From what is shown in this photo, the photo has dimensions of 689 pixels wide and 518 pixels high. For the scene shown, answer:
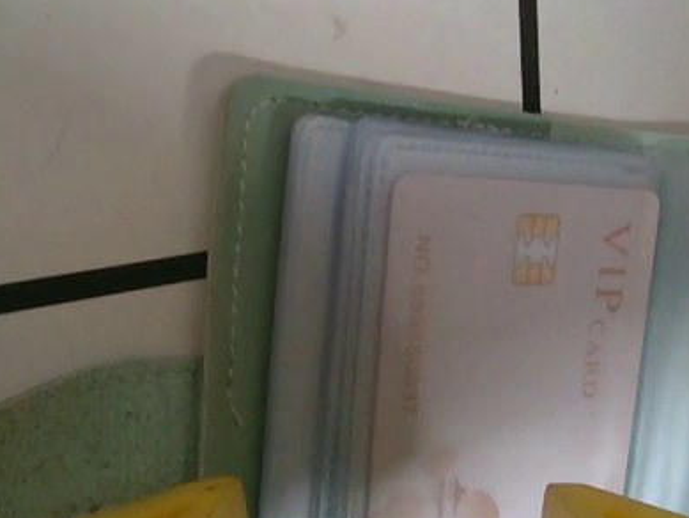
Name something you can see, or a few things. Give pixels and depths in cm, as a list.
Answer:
- pale pink credit card (512,345): 11.3 cm

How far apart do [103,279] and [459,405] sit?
2.24 inches

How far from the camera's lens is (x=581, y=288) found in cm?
11.7

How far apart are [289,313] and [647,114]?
83 millimetres

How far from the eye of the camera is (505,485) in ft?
0.382

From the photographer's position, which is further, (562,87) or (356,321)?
(562,87)

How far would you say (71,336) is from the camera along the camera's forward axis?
0.097 metres

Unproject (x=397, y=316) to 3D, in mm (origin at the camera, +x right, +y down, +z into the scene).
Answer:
(8, 9, 104)

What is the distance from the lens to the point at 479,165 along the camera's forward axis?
105 mm

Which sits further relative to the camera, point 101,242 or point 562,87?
point 562,87

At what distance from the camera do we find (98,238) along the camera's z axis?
0.097m

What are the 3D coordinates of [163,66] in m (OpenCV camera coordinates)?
(-0.024, -0.026, 0.097)

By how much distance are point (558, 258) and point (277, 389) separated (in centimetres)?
5.1

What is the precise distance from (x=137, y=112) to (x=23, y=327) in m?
0.032

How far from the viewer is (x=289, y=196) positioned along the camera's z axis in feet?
0.321

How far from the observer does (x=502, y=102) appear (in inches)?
4.68

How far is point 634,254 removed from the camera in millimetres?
121
